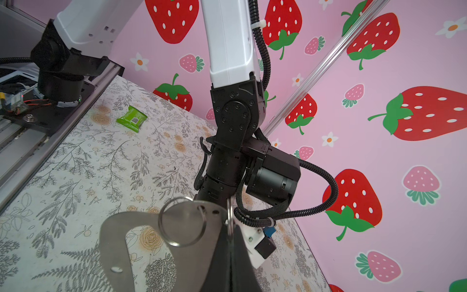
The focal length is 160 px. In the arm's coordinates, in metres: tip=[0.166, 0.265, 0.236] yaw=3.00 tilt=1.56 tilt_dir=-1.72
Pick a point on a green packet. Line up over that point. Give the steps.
Green packet: pixel (133, 118)
Spot straight below the gripper: below the picture
Error right in the picture ≈ -0.165 m
Error up in the picture ≈ 0.362 m
Picture right, in the arm's axes = (cos(yaw), sin(yaw)) = (cos(3.00), sin(3.00)) = (-0.990, 0.141)
Picture up, in the arm's axes = (-sin(yaw), cos(yaw)) = (-0.141, -0.990)
Move = error right × picture right + error up × picture up = -0.165 × (-0.990, 0.141) + 0.362 × (-0.141, -0.990) = (0.112, -0.382) m
Target = tip + move = (0.166, 0.265) + (0.112, -0.382) = (0.278, -0.117) m
Length of the move = √(0.112² + (-0.382)²) = 0.398 m
Already lined up (within 0.02 m)? 0.398 ≥ 0.02, so no
